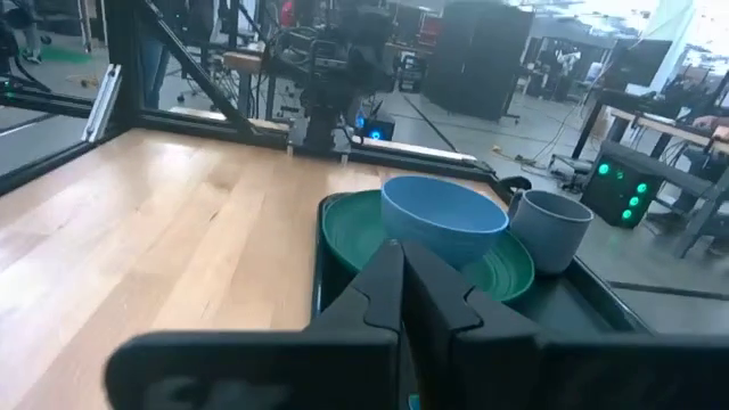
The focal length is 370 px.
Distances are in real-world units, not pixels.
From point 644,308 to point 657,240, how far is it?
1338 mm

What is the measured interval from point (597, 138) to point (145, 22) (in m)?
4.696

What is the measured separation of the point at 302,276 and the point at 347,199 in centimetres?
14.6

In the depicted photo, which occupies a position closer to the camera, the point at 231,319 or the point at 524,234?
the point at 231,319

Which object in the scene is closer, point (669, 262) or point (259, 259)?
point (259, 259)

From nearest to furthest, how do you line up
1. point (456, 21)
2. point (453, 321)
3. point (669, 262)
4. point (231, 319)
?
point (453, 321), point (231, 319), point (669, 262), point (456, 21)

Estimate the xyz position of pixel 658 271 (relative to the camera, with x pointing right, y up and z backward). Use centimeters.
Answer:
(209.1, -49.3, -258.3)

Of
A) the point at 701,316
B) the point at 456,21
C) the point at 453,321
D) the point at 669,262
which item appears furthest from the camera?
the point at 456,21

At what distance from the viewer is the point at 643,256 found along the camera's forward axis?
108.35 inches

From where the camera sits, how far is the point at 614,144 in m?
3.556

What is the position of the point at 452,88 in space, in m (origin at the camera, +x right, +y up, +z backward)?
(1.197, 1.534, -4.955)

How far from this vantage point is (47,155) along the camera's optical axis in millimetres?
507

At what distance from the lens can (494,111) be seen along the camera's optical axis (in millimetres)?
4972

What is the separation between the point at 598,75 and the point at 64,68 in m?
5.511

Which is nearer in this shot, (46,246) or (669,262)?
(46,246)

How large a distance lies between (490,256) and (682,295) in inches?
107.66

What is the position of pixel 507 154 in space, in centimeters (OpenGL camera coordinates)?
(163.3, 54.5, -418.4)

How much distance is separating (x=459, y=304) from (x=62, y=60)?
5036 mm

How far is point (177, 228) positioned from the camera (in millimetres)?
419

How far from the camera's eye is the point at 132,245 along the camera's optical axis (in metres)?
0.377

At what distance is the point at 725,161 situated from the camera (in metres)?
3.038

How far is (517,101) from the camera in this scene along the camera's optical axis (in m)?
4.840

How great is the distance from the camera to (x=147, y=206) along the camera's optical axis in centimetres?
44.8
